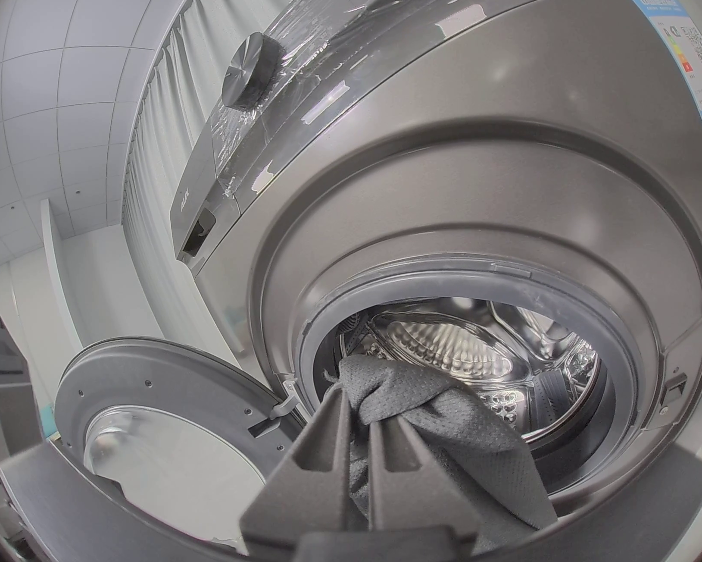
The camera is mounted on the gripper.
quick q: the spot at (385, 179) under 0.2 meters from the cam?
yes
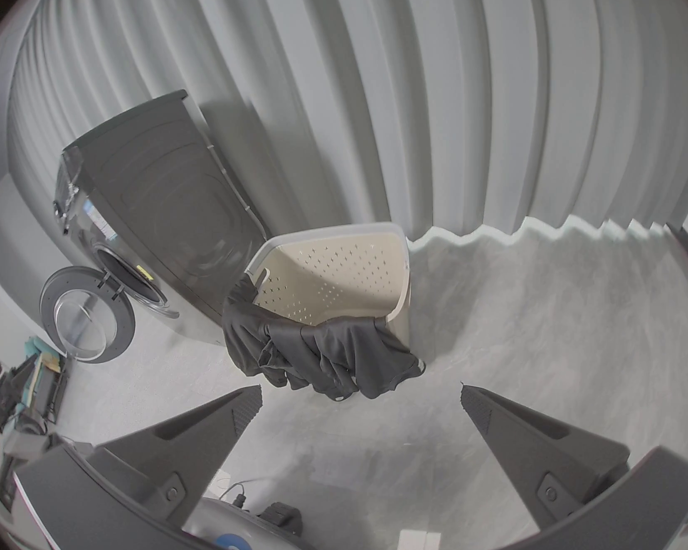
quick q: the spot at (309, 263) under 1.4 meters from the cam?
yes
